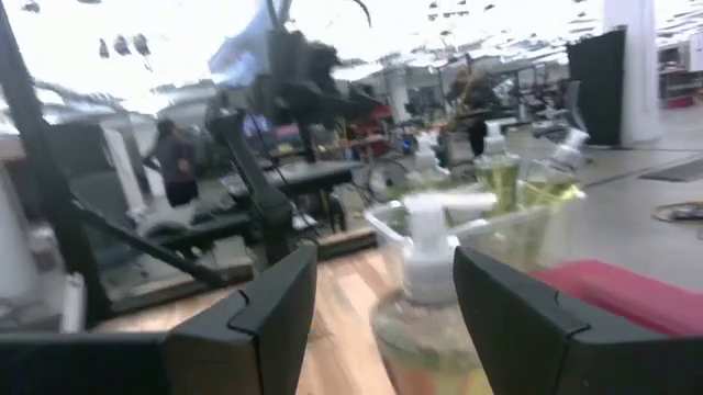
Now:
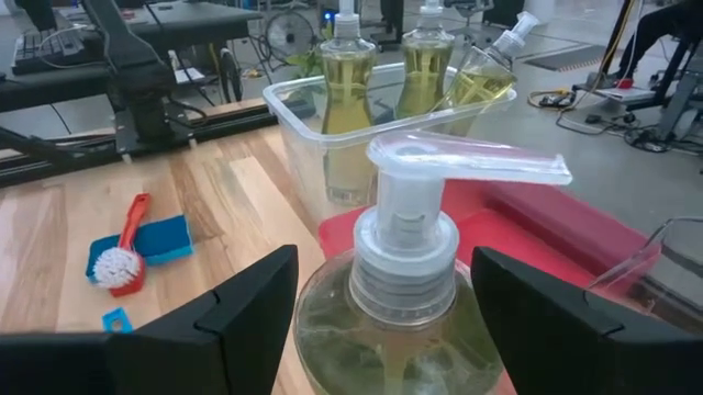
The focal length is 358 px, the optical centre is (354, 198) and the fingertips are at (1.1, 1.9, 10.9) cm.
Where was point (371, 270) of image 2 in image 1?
[411, 269]
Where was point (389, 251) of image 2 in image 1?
[420, 256]
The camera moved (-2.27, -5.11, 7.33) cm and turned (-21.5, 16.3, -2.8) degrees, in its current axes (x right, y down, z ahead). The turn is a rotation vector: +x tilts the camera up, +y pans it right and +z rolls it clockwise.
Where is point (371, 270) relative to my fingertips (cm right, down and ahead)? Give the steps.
In image 1: (411, 269)
Lens distortion: small
Corrected for the turn = (411, 269) rotated by (21.5, -16.3, 2.8) degrees = (307, 132)
Disparity in y = 132 - 270 = -138 px
Pixels from centre = 132 - 198 = -66 px
Depth = (focal length * move down - pixels from centre * move ahead) / disparity = (358 * (-5.11) - (-66) * 7.33) / (-138) = (-1829.38 - (-483.78)) / (-138) = -1345.6 / (-138) = 9.8 cm
Right of the camera = (x - centre x) * depth / focal length = (371 - 354) * 9.8 / 358 = 0.5 cm
Down from the camera = (y - centre y) * depth / focal length = (270 - 198) * 9.8 / 358 = 2.0 cm
From the fingertips = (right, down, depth) - fingertips = (0.5, 2.0, 9.8) - (1.1, 1.9, 10.9) = (-0.6, 0.1, -1.1) cm
If I closed now, would that point be between the fingertips? yes
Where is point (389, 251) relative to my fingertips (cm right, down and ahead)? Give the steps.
In image 1: (420, 256)
Lens distortion: small
Corrected for the turn = (420, 256) rotated by (21.5, -16.3, 2.8) degrees = (317, 120)
Disparity in y = 120 - 251 = -131 px
Pixels from centre = 120 - 198 = -78 px
Depth = (focal length * move down - pixels from centre * move ahead) / disparity = (358 * (-5.11) - (-78) * 7.33) / (-131) = (-1829.38 - (-571.74)) / (-131) = -1257.64 / (-131) = 9.6 cm
Right of the camera = (x - centre x) * depth / focal length = (389 - 354) * 9.6 / 358 = 0.9 cm
Down from the camera = (y - centre y) * depth / focal length = (251 - 198) * 9.6 / 358 = 1.4 cm
From the fingertips = (right, down, depth) - fingertips = (0.9, 1.4, 9.6) - (1.1, 1.9, 10.9) = (-0.2, -0.5, -1.3) cm
If I closed now, would that point be between the fingertips? yes
